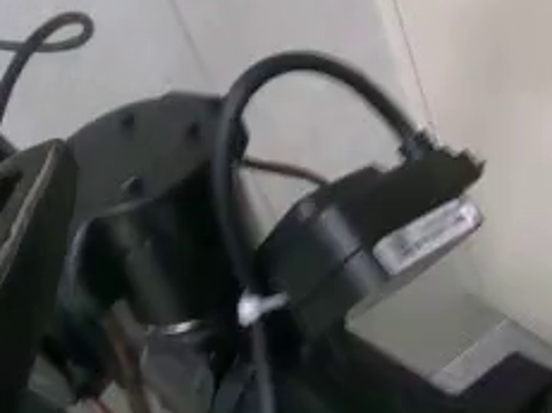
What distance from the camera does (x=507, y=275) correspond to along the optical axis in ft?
3.270

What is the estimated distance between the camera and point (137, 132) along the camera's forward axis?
251 millimetres

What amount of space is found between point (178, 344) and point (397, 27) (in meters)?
0.613

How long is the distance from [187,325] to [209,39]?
536 mm

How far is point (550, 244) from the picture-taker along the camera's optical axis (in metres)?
0.838

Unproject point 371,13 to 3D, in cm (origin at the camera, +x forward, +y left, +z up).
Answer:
(81.1, -10.1, 20.3)

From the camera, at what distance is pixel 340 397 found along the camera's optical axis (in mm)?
237

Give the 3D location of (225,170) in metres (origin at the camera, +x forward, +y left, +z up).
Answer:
(0.231, 0.014, 0.011)

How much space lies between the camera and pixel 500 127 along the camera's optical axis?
764 mm

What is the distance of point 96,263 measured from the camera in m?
0.244

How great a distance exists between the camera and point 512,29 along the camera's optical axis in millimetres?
642

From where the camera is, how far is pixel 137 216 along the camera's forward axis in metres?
0.229

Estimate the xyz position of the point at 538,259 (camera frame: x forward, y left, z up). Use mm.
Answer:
(885, -302, -60)

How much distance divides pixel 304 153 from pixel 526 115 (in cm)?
25.3

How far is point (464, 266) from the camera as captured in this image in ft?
3.480
